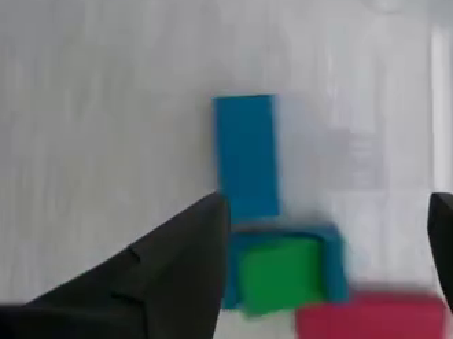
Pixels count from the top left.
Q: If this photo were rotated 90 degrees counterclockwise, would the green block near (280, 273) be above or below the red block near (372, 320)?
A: below
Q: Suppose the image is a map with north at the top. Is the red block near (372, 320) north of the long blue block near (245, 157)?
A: no
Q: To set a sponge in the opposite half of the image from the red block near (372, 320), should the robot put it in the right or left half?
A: left
